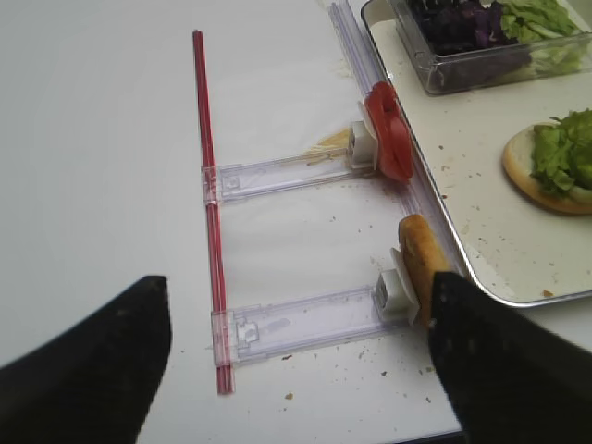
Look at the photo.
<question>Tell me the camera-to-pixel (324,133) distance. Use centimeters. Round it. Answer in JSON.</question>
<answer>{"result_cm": 40}</answer>
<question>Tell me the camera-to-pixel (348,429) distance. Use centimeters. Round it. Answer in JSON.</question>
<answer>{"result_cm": 28}</answer>
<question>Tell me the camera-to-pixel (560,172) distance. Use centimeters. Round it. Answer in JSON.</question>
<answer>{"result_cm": 33}</answer>
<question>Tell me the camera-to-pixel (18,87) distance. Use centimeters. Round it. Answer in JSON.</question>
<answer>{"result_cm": 44}</answer>
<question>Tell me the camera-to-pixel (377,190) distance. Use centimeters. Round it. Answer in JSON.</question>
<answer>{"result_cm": 37}</answer>
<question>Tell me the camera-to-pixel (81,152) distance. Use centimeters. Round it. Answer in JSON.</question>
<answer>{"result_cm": 40}</answer>
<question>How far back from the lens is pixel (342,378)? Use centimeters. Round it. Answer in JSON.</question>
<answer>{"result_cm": 29}</answer>
